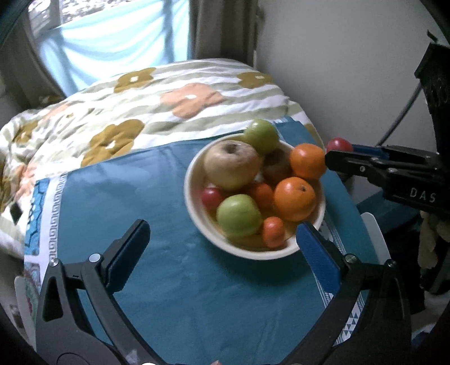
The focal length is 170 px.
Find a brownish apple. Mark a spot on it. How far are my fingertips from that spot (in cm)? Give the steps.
Where the fingertips would meet: pixel (224, 216), depth: about 13.1 cm
Brownish apple: pixel (232, 164), depth: about 20.1 cm
Ahead = object depth - fingertip depth = 20.1 - 13.1 = 7.0 cm
Right of the fingertips: about 0.9 cm
Down from the fingertips: about -4.2 cm
Straight-line distance = sqrt(ahead^2 + right^2 + down^2) = sqrt(7.0^2 + 0.9^2 + (-4.2)^2) = 8.2 cm
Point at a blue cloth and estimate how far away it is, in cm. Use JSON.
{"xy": [118, 202], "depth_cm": 22.6}
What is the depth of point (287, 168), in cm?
23.6
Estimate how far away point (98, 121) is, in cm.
63.0
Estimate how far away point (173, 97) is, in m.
0.712
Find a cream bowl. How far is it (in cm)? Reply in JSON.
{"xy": [194, 208], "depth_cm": 20.1}
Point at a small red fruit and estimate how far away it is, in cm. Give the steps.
Pixel: (211, 197)
Edge pixels: (204, 206), (217, 188)
Apparent size = sqrt((217 - 204)^2 + (206 - 188)^2) = 22 px
Physical size: about 2.7 cm
Distance from the camera = focal length * physical size / apparent size = 170 * 2.7 / 22 = 20.9 cm
